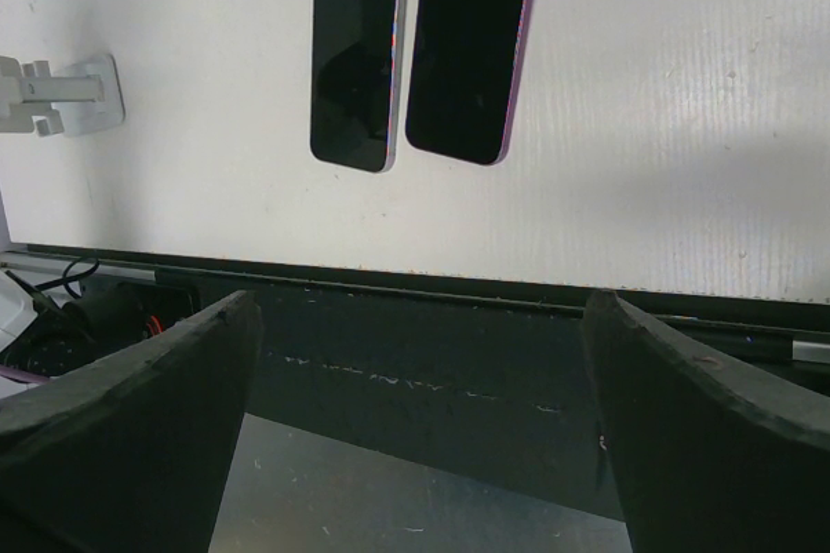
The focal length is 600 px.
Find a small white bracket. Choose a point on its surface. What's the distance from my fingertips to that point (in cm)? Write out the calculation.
Where the fingertips would meet: at (423, 298), depth ≈ 14.9 cm
Small white bracket: at (24, 98), depth ≈ 48.9 cm
Ahead = object depth - fingertip depth = 48.9 - 14.9 = 34.0 cm
Right of the fingertips ≈ -33.4 cm
Down from the fingertips ≈ -12.5 cm
Straight-line distance = √(ahead² + right² + down²) = √(34.0² + (-33.4)² + (-12.5)²) = 49.3 cm
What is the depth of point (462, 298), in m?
0.397
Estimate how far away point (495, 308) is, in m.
0.385
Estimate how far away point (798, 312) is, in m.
0.292
